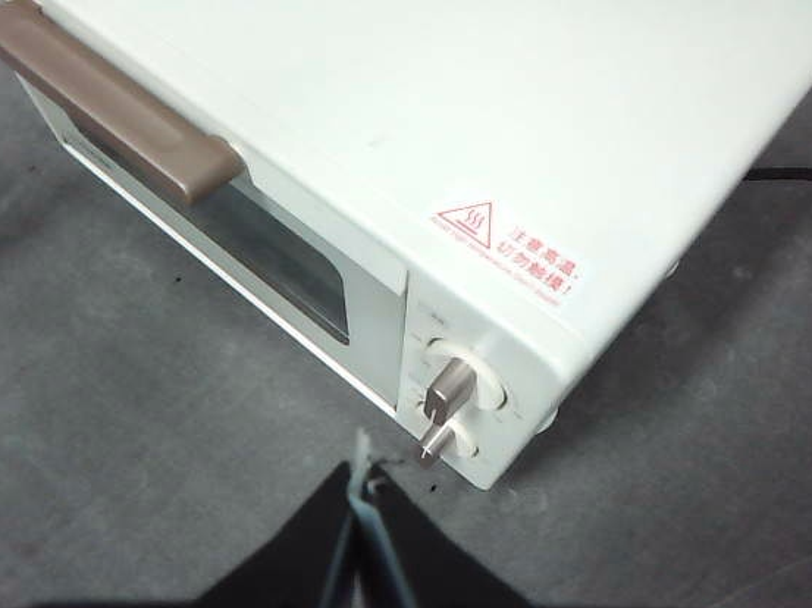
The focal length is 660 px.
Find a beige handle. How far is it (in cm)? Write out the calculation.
Position in the image: (188, 162)
Opposite edges: (81, 127), (124, 73)
Size in the image = sqrt((124 - 81)**2 + (127 - 73)**2) = 69 px
Real size ~ 2.7 cm
Distance = focal length * real size / size in the image = 660 * 2.7 / 69 = 25.8 cm
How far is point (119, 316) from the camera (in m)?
0.430
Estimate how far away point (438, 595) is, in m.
0.081
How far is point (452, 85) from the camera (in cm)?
24.2
